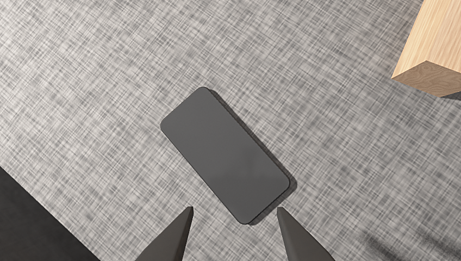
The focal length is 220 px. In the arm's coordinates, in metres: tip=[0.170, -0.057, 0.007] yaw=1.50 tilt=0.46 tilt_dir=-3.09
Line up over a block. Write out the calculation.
Block: at (433, 50)
Spot straight below the gripper: (241, 184)
Offset right in the picture ≈ 0.170 m
Offset up in the picture ≈ 0.122 m
Picture right, in the arm's axes = (cos(yaw), sin(yaw)) = (cos(1.50), sin(1.50)) = (0.071, 0.997)
Picture up, in the arm's axes = (-sin(yaw), cos(yaw)) = (-0.997, 0.071)
Move = offset right × picture right + offset up × picture up = 0.170 × (0.071, 0.997) + 0.122 × (-0.997, 0.071) = (-0.110, 0.178) m
Goal = tip + move = (0.170, -0.057) + (-0.110, 0.178) = (0.060, 0.121) m
Distance to move = √((-0.110)² + 0.178²) = 0.209 m
Lined up before the move (within 0.02 m)? 0.209 ≥ 0.02, so no
